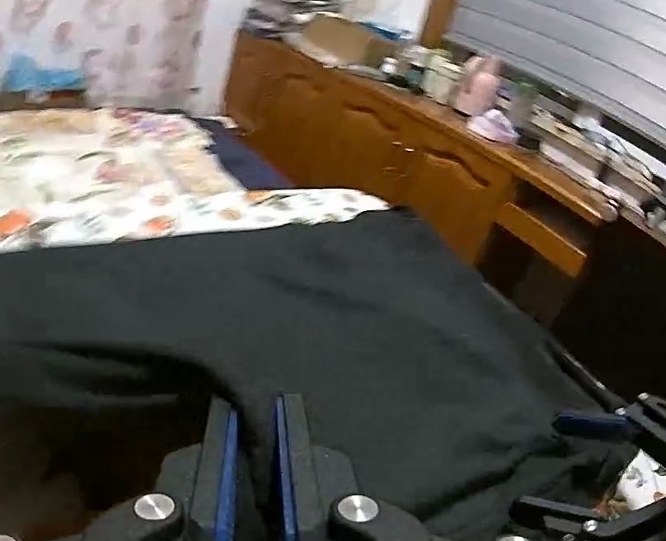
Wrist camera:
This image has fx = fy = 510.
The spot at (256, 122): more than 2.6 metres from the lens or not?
No
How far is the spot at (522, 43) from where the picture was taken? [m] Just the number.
1.63
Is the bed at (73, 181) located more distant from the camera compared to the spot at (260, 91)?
No
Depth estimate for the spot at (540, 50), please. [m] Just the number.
1.60
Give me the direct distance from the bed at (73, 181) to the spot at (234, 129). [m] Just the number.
1.30
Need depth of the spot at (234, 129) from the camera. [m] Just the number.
2.14
